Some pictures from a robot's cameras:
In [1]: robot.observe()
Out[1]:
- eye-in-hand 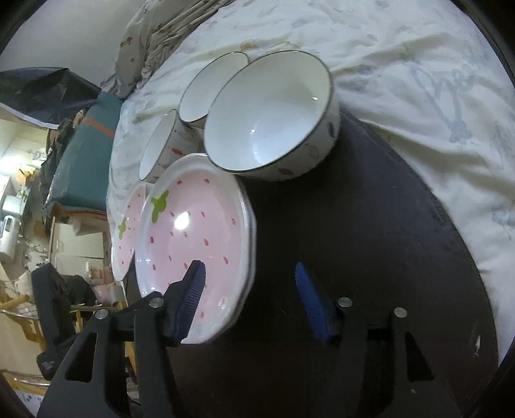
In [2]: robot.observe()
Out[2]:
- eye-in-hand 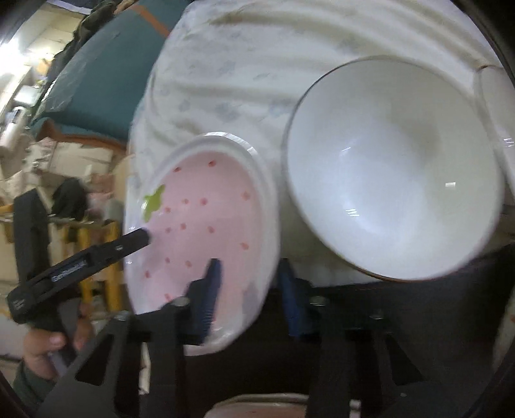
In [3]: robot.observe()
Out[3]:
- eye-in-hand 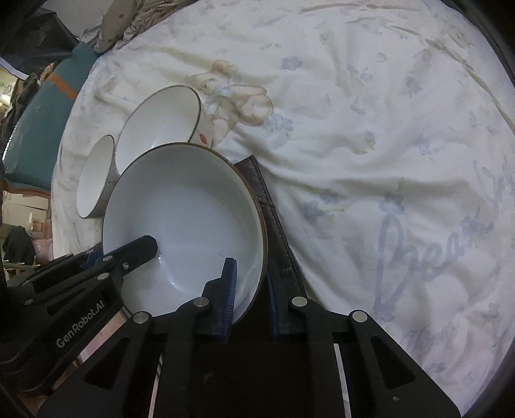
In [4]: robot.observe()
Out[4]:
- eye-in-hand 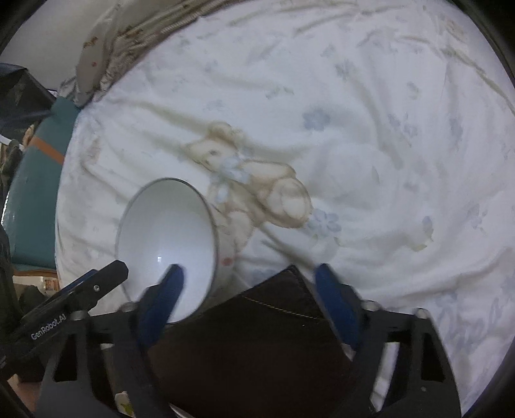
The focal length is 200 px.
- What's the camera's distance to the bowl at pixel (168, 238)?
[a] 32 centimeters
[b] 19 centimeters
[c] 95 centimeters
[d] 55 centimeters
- b
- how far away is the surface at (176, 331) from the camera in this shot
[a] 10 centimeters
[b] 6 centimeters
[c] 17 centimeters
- c
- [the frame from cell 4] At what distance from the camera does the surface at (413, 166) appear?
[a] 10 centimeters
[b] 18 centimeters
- a
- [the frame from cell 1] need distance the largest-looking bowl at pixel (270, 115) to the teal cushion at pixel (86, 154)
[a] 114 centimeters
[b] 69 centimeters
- b
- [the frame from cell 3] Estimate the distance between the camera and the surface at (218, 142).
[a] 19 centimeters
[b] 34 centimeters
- a
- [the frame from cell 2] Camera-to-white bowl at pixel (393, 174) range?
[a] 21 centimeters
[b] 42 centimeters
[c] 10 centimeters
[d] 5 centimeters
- c
